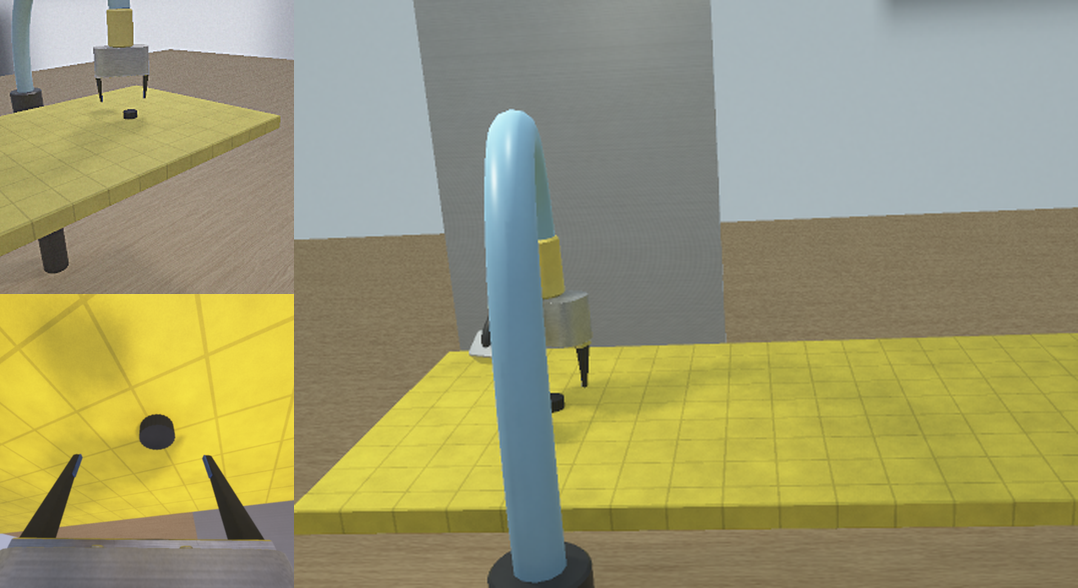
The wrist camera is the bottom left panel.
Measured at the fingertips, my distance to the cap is 28 mm.
